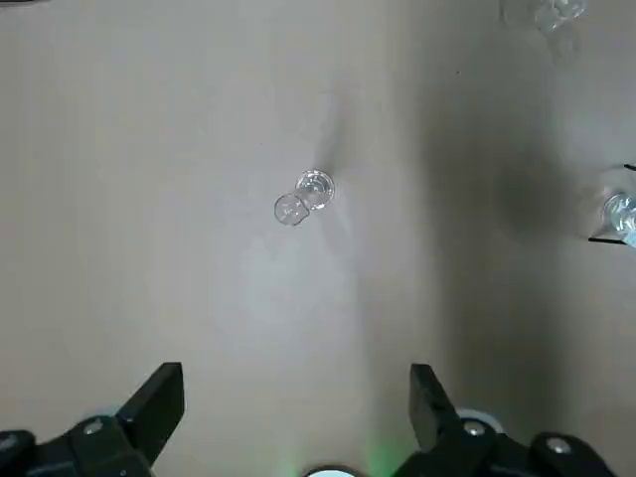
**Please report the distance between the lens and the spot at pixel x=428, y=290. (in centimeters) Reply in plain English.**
The camera is separated from the spot at pixel x=428, y=290 by 61.9 cm.

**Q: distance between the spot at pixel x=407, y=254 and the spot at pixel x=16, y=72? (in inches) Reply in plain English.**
The actual distance between the spot at pixel x=407, y=254 and the spot at pixel x=16, y=72 is close to 26.4 in.

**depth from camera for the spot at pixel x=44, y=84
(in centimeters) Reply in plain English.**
The spot at pixel x=44, y=84 appears at a camera distance of 59.4 cm.

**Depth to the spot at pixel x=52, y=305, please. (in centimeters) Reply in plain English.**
Along the camera's viewing axis, the spot at pixel x=52, y=305 is 67.8 cm out.

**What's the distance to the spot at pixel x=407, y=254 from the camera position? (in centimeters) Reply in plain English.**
The distance between the lens and the spot at pixel x=407, y=254 is 60.9 cm.

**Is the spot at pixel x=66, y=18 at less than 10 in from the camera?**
no

